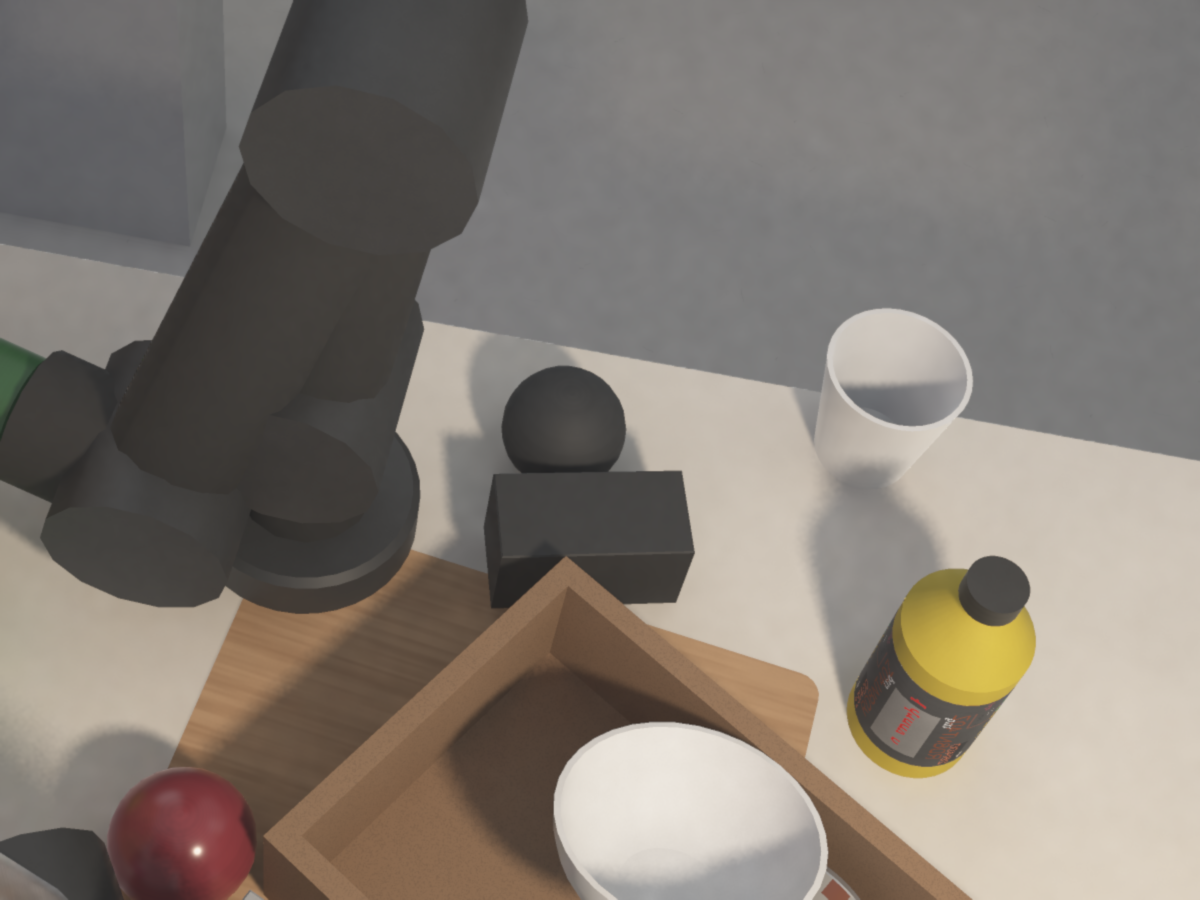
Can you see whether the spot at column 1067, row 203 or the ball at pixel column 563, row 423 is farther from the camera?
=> spot at column 1067, row 203
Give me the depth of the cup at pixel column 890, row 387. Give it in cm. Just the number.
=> 107.1
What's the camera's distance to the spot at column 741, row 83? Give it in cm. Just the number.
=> 254.3
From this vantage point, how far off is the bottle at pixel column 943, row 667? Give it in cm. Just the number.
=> 88.2
